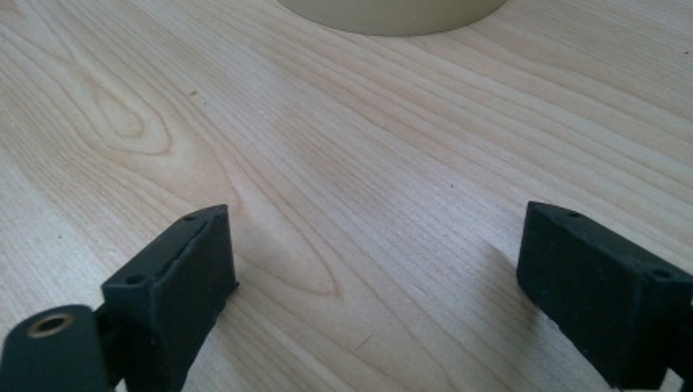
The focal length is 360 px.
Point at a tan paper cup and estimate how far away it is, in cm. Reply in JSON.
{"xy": [397, 18], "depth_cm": 14.4}
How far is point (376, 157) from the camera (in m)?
0.12
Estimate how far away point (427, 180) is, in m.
0.12
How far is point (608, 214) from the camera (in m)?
0.11
